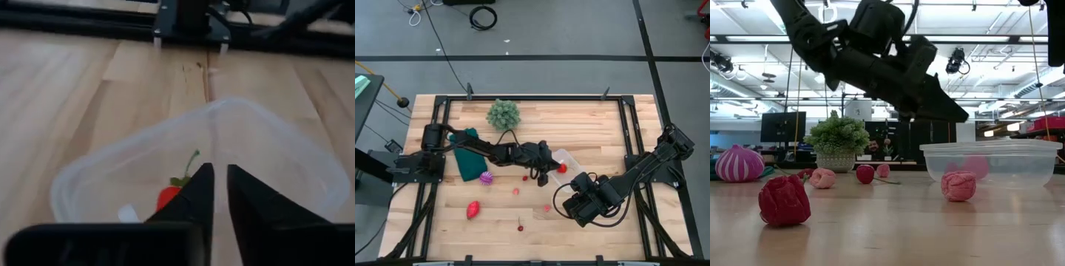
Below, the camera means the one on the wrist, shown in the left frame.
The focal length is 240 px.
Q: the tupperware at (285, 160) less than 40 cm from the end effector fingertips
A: Yep.
